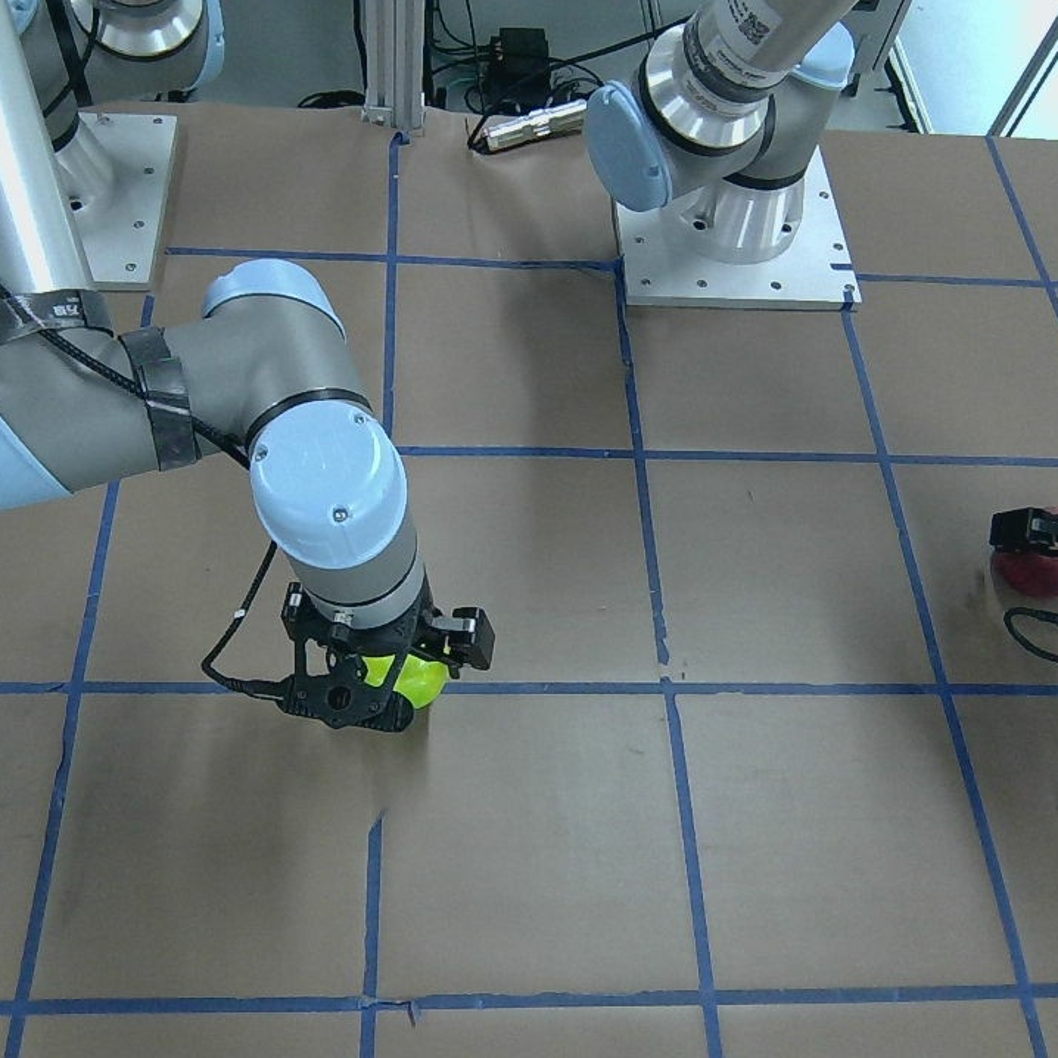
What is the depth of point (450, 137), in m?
1.190
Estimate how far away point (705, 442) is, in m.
0.992
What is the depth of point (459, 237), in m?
1.109
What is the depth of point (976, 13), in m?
2.659
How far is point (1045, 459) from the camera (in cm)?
99.6
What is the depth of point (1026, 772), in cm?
84.0
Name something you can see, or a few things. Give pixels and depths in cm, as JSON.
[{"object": "rear aluminium frame post", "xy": [394, 97], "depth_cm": 116.0}]
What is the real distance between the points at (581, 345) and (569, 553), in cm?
24.2
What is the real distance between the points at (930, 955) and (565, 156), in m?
0.884
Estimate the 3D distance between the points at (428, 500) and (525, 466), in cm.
10.1
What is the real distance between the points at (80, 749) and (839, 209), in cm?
96.5
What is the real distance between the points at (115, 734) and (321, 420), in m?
0.429
